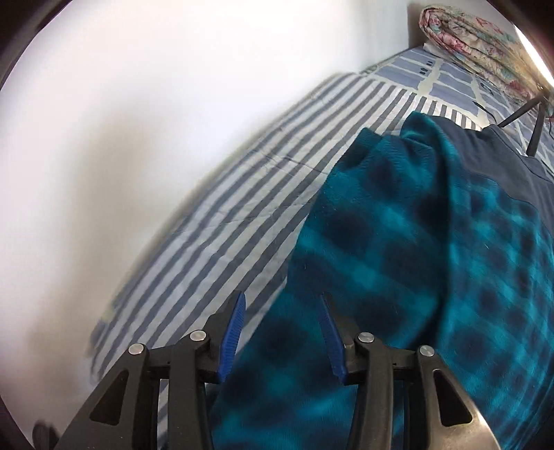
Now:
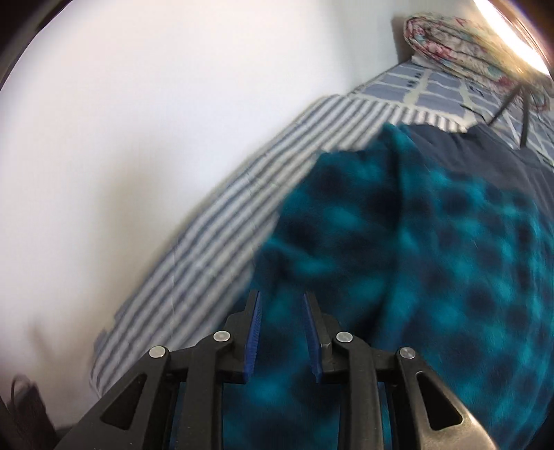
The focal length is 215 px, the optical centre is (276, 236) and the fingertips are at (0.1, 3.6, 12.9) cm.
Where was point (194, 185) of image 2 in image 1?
[199, 158]
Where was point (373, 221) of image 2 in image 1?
[413, 211]
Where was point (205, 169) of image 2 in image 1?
[211, 140]
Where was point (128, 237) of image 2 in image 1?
[125, 218]
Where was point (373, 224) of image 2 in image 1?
[412, 214]
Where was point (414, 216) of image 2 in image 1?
[457, 214]
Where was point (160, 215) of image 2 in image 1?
[161, 191]
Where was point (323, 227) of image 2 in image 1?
[358, 216]
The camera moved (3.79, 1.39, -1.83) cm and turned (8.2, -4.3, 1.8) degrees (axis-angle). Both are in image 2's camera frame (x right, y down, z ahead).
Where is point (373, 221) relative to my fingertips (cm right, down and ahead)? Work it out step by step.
Match in image 1: (413, 211)
Lens distortion: too large to triangulate
Depth ≈ 17.8 cm
Right of the camera ≈ 8.7 cm
Down from the camera ≈ -1.4 cm
Offset = (right, down, depth) - fingertips = (8.7, -1.4, 17.8) - (0.1, 3.6, 12.9) = (8.6, -5.0, 4.9) cm
Between the fingers? no
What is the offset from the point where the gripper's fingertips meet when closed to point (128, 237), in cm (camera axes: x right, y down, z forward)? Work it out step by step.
Match in image 1: (125, 218)
Lens distortion: too large to triangulate
Depth ≈ 23.3 cm
Right of the camera ≈ -19.4 cm
Down from the camera ≈ 0.1 cm
Offset = (right, down, depth) - fingertips = (-19.4, 0.1, 23.3) - (0.1, 3.6, 12.9) = (-19.5, -3.5, 10.4) cm
Between the fingers? no
